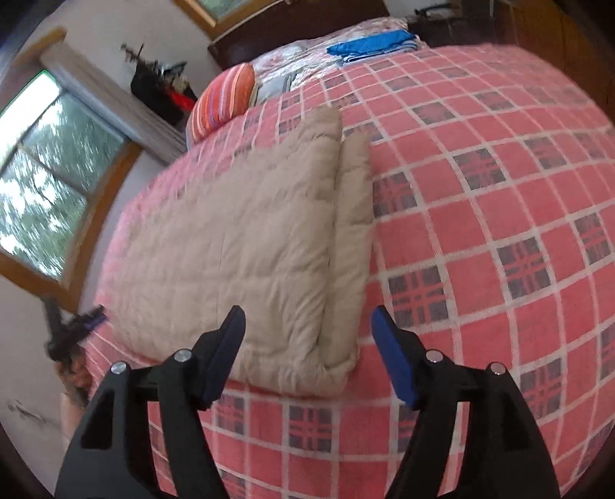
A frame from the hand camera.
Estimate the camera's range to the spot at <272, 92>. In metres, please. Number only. 1.178
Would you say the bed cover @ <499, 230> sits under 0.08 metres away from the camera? Nope
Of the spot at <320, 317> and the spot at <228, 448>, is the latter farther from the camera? Yep
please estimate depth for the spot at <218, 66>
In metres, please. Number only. 1.782
